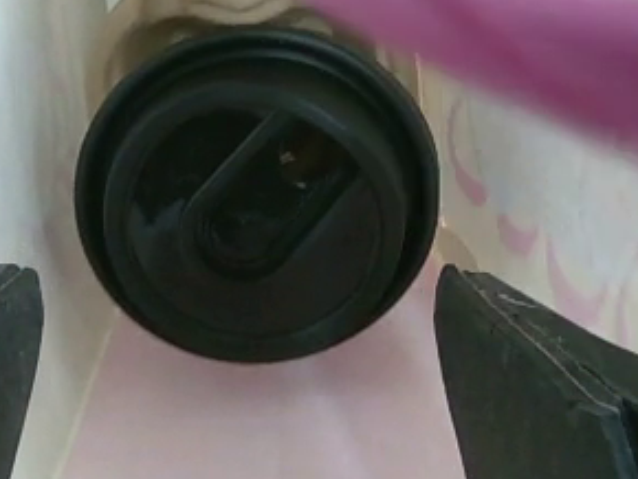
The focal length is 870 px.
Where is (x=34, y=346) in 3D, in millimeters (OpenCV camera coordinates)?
(-50, 19, 151)

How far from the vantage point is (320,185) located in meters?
0.190

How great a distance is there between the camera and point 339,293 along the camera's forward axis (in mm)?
196

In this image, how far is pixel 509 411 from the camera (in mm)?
121

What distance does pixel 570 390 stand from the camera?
0.100m

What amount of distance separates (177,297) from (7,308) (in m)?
0.063

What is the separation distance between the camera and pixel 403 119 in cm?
18.8

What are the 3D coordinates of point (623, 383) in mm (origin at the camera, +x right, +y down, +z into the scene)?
(33, 15, 98)

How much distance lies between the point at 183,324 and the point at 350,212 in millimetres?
45

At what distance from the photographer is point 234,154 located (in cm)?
18.7

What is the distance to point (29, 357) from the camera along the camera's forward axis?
14.7cm

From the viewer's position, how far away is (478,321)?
0.133 m

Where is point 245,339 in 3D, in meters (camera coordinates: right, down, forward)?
(-0.017, 0.022, 0.195)

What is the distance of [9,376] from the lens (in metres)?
0.134
